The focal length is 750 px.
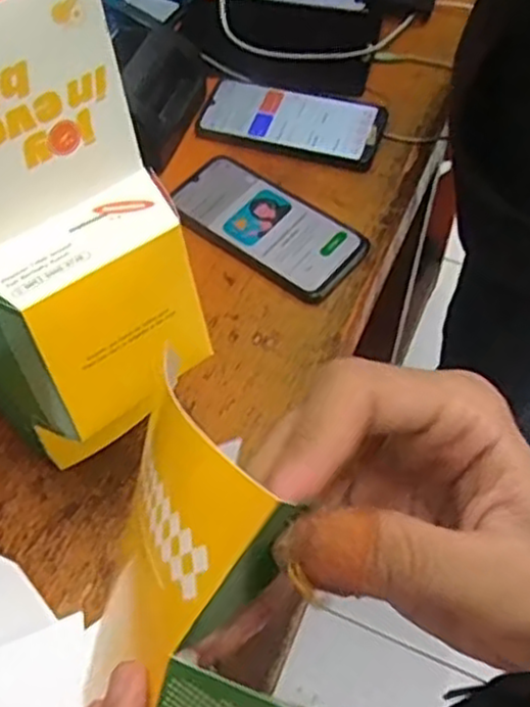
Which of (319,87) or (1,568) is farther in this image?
(319,87)

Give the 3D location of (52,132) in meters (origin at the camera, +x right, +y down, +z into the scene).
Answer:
(-0.101, -0.105, 0.349)

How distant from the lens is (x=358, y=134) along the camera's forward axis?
0.710 meters

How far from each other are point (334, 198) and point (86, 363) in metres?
0.364

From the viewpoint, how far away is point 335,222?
648 millimetres

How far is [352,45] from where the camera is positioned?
800 mm

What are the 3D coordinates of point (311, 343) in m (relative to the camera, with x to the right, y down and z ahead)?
(0.037, -0.008, 0.594)

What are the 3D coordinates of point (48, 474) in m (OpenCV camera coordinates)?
(-0.154, 0.086, 0.533)

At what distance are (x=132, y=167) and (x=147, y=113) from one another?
28.3 centimetres

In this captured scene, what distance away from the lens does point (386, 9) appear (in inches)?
32.18

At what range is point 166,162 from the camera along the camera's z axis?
666 mm

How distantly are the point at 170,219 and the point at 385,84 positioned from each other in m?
0.467

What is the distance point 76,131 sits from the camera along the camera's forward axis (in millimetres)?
356

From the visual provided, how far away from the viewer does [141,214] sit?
37.5cm

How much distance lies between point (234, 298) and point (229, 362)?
0.061m

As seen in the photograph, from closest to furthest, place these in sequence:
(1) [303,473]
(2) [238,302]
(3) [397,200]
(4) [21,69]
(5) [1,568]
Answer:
(1) [303,473]
(4) [21,69]
(5) [1,568]
(2) [238,302]
(3) [397,200]

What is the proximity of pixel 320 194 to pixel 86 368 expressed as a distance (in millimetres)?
361

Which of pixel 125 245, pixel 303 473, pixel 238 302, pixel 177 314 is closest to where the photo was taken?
pixel 303 473

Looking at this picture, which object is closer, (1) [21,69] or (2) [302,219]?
(1) [21,69]

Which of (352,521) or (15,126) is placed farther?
(15,126)

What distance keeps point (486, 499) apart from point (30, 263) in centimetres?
24.5

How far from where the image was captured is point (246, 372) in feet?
1.900

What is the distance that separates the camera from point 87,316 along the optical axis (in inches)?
14.11
